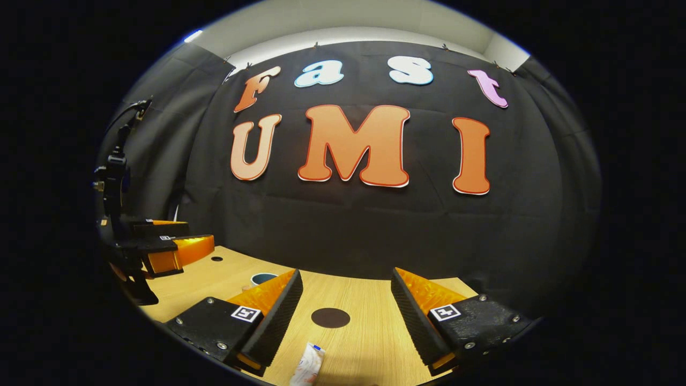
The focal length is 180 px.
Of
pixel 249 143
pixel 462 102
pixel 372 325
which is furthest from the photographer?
pixel 249 143

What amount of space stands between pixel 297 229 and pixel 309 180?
0.195 meters

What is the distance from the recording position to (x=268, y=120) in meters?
0.597

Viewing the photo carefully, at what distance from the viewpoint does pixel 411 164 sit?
0.477 m

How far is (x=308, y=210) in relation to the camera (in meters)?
0.564

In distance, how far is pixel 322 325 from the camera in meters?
0.267

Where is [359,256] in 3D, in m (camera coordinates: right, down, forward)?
(0.047, 0.213, 0.531)

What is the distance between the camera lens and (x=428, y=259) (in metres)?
0.481

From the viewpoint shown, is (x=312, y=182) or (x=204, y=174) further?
(x=204, y=174)

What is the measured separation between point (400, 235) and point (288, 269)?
0.428 metres

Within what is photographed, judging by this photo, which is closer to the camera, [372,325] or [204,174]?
[372,325]

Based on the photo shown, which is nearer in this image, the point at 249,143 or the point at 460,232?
the point at 460,232

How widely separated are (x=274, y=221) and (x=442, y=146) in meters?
0.655

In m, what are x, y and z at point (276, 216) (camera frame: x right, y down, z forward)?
(-0.257, 0.074, 0.600)

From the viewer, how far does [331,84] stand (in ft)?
1.805

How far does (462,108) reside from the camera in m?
0.426

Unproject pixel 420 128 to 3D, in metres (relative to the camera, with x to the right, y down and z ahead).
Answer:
(0.241, -0.255, 0.468)

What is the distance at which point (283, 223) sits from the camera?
0.592 metres

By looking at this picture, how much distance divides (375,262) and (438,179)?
1.174ft

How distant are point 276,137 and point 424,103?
1.858 ft

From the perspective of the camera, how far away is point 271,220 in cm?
60.6

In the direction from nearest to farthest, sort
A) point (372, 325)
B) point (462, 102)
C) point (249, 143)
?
1. point (372, 325)
2. point (462, 102)
3. point (249, 143)

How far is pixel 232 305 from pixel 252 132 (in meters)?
0.777
